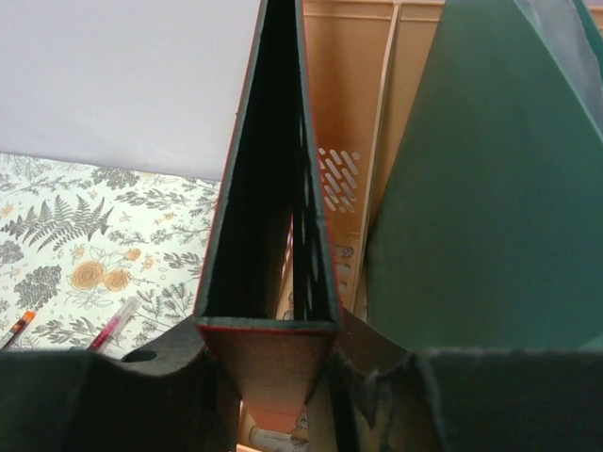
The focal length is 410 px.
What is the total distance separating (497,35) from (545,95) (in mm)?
59

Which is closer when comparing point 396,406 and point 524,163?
point 396,406

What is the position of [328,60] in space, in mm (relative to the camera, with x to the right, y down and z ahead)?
(21, -130, 323)

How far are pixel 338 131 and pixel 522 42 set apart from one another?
0.203 metres

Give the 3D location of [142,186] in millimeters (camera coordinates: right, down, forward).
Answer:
(-227, -56, 569)

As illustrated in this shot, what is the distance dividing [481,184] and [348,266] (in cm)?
26.4

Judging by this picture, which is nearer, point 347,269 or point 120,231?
point 347,269

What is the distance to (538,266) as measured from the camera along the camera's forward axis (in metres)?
0.148

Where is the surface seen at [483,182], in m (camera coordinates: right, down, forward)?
(0.086, -0.021, 0.198)

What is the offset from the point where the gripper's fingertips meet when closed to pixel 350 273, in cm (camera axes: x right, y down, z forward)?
(6.3, 3.1, 29.6)

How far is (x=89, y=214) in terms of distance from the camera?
53.9 centimetres

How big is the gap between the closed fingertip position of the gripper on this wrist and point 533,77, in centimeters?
13.0

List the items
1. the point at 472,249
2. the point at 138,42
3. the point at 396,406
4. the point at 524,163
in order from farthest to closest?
the point at 138,42, the point at 472,249, the point at 524,163, the point at 396,406

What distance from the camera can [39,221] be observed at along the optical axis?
0.534 metres

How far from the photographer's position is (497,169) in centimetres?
18.7

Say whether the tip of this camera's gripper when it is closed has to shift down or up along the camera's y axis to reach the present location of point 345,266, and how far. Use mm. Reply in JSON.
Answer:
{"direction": "down", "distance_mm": 25}

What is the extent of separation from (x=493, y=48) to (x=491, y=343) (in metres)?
0.138

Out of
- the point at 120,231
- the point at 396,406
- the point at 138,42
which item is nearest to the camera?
the point at 396,406

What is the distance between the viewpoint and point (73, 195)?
22.19 inches

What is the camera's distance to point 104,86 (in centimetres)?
48.6

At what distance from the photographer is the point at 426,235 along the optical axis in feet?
0.886

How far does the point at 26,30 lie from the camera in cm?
44.4

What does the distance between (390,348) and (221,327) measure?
0.110 ft

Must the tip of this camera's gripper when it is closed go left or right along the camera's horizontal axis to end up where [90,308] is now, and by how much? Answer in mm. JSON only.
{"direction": "left", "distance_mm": 230}

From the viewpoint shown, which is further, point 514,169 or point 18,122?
point 18,122

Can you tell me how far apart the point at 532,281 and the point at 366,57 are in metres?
0.224

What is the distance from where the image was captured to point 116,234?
1.688 ft
